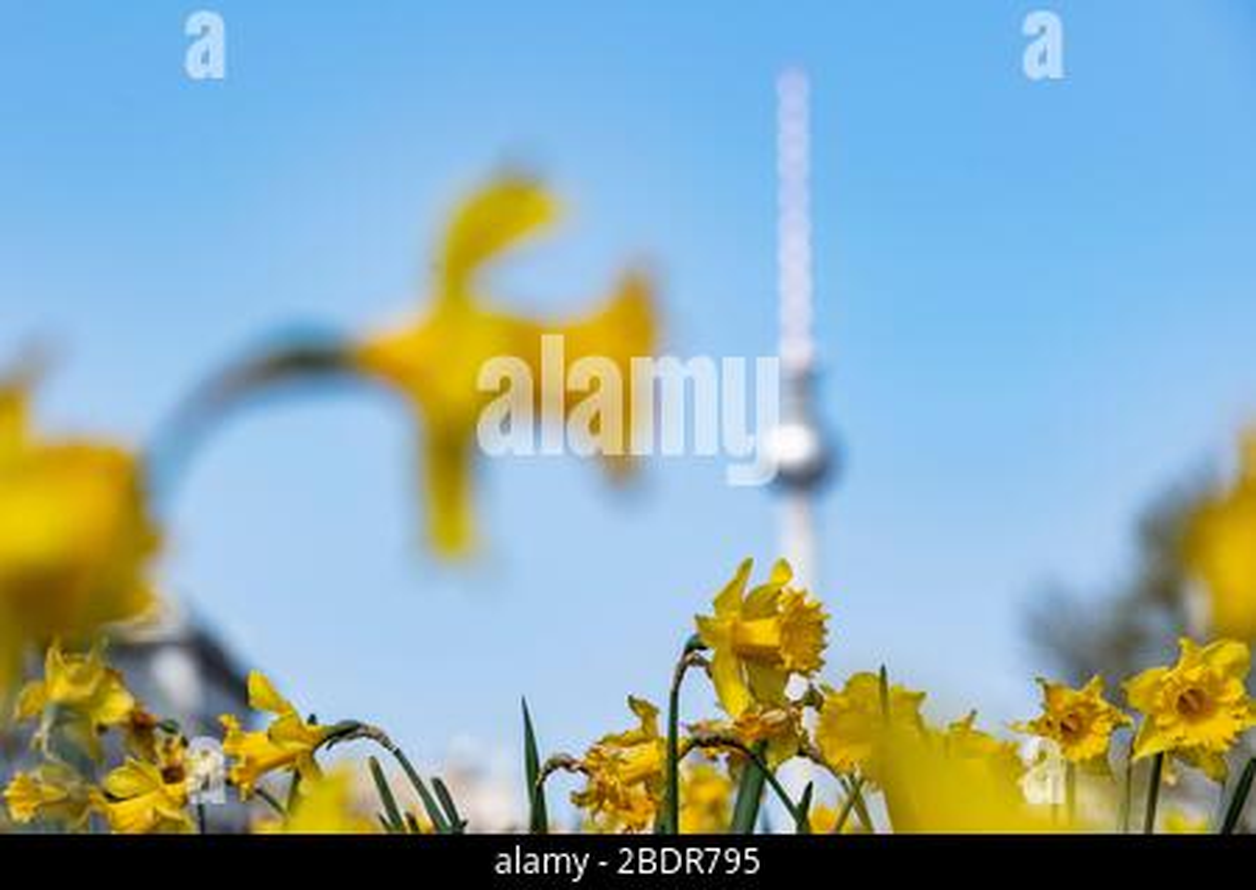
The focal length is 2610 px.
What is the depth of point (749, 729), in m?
1.694
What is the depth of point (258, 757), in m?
1.818
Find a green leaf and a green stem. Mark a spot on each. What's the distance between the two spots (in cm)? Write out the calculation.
Green leaf: at (534, 779), depth ≈ 185.1 cm
Green stem: at (676, 735), depth ≈ 171.7 cm
Difference across the image ≈ 10.9 cm
Depth difference = 185.1 - 171.7 = 13.4 cm
Straight-line distance = √(difference across the image² + depth difference²) = √(10.9² + 13.4²) = 17.3 cm
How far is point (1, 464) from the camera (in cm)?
106.3
